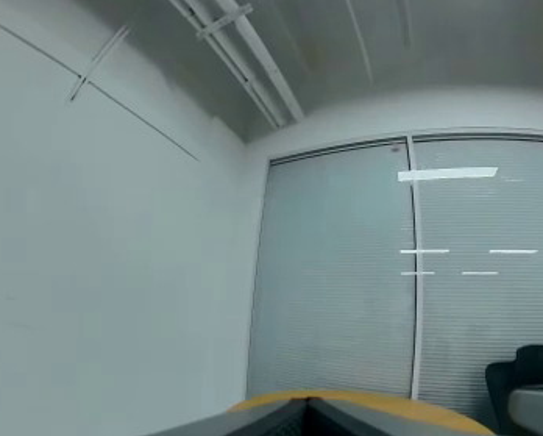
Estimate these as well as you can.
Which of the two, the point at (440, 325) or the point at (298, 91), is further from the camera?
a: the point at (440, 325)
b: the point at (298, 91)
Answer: b
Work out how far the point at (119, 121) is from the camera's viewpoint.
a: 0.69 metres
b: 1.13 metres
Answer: b
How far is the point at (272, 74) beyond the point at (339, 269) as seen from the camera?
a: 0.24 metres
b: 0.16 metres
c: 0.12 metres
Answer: a
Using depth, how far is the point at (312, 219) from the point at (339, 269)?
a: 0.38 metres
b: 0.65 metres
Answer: a
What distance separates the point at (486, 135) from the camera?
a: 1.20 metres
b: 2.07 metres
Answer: a
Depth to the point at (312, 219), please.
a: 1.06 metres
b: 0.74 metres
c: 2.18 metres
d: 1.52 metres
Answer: d
